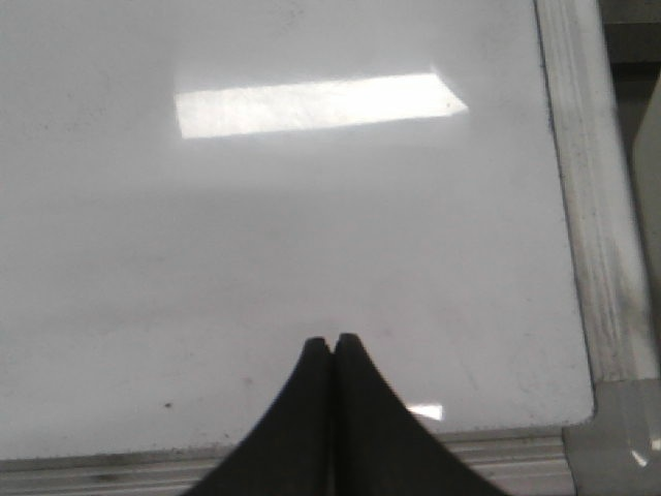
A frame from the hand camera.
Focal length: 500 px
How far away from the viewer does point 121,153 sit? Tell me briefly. About 16.0 centimetres from the camera.
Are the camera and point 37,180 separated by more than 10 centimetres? Yes.
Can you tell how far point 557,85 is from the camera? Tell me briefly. About 16.3 centimetres from the camera.
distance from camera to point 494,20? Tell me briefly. 16.9 centimetres or so.
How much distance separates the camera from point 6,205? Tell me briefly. Depth: 15.7 centimetres.
